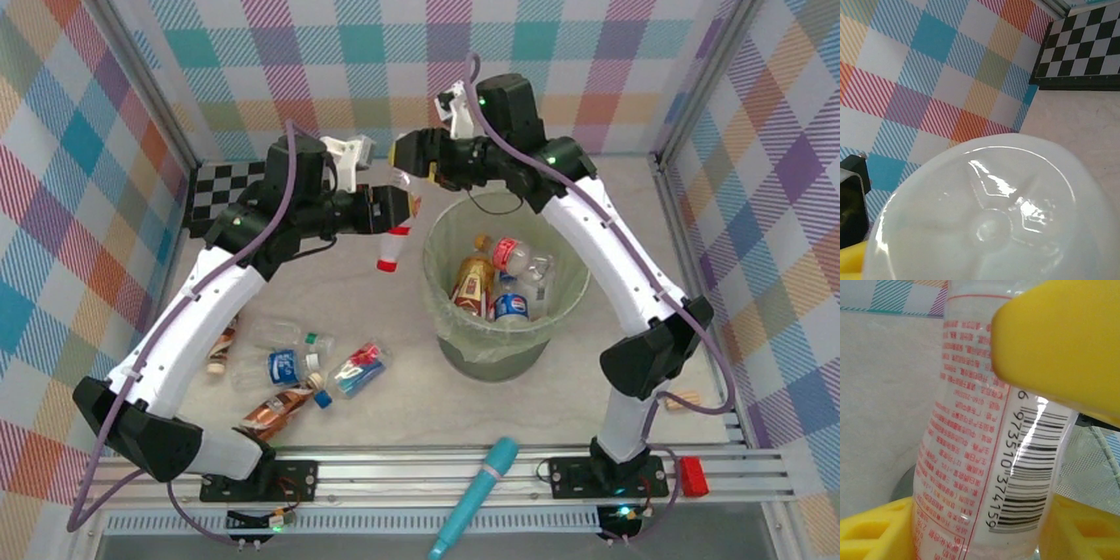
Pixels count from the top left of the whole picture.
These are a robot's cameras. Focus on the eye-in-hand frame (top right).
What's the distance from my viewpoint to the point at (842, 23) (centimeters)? Looks like 53.4 centimeters.
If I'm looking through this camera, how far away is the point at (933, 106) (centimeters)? I'd estimate 65.7 centimeters.
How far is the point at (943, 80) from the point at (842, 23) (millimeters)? It's about 232 millimeters.
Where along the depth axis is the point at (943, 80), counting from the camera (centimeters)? Approximately 65.2 centimeters.
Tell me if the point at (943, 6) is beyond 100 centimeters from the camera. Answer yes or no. No
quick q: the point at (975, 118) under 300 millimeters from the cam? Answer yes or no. No
